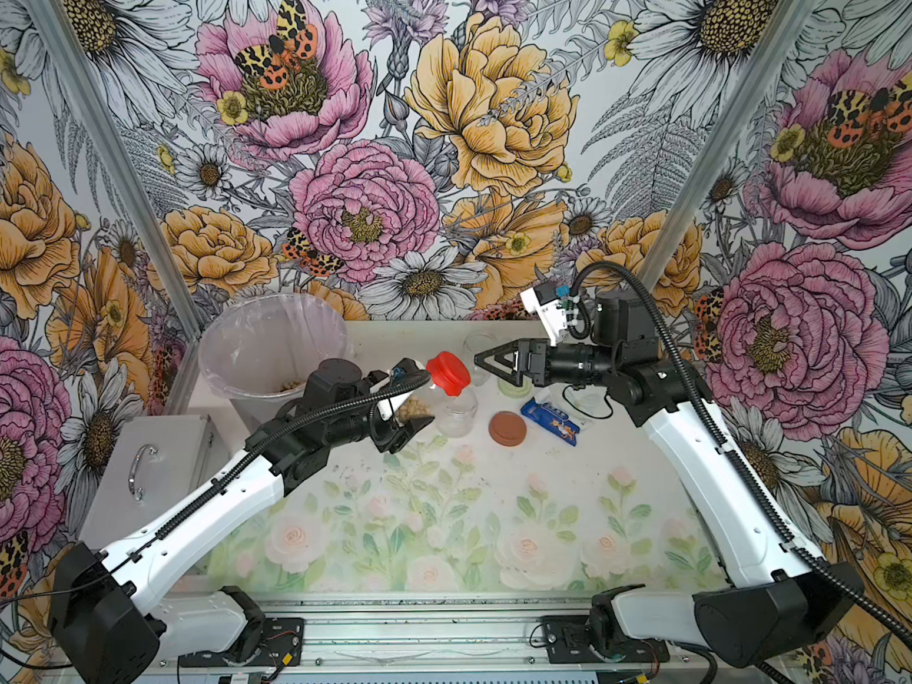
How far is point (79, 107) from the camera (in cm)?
81.1
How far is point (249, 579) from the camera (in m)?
0.821
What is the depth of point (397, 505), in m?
0.910
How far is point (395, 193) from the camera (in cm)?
98.3
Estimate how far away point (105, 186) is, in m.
0.893
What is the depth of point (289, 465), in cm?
51.8
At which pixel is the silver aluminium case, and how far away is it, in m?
(145, 452), 0.770 m
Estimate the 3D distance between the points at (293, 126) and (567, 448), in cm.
88.4
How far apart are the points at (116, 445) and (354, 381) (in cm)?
54.0
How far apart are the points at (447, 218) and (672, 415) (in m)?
0.695
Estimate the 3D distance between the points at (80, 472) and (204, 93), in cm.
73.4
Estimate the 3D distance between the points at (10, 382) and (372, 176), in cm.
73.6
